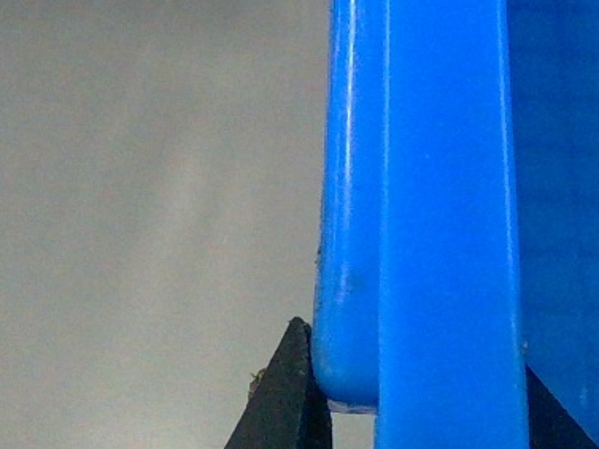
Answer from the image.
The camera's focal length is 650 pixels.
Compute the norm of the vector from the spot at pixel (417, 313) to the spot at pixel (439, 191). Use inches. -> Roughly 0.5 inches.
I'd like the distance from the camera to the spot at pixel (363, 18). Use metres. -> Roughly 0.081 metres.
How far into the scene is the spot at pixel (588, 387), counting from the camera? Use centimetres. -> Roughly 21.5 centimetres.
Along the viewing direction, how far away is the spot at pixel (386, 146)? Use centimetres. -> Roughly 7.3 centimetres.
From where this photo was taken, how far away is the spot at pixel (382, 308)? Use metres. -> Roughly 0.070 metres.
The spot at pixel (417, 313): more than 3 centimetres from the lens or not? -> Yes.
